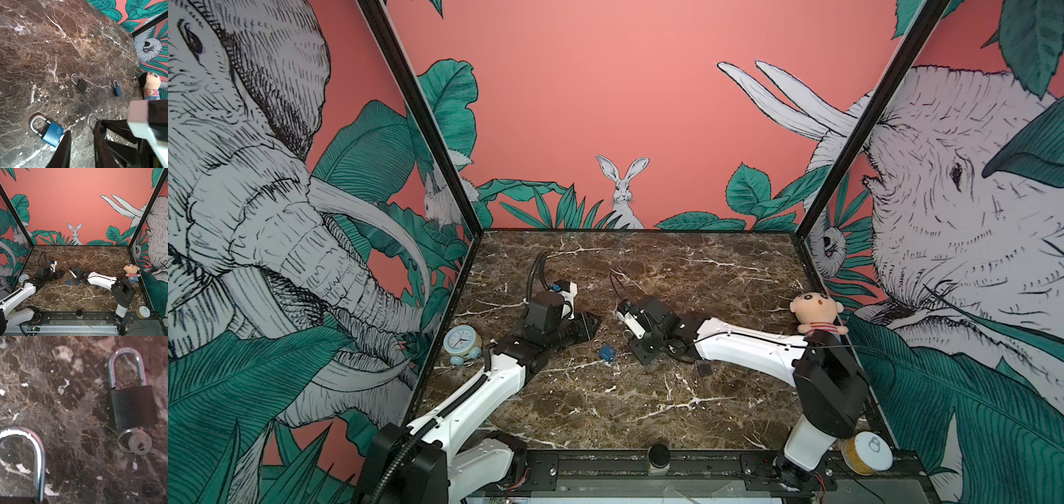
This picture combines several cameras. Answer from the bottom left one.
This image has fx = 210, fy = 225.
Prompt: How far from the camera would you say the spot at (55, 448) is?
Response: 17.1 cm

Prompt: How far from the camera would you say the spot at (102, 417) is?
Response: 18.3 cm

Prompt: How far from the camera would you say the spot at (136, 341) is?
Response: 19.5 cm

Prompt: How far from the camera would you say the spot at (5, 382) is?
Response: 16.0 cm

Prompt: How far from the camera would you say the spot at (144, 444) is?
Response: 18.5 cm

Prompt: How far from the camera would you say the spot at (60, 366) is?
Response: 17.5 cm

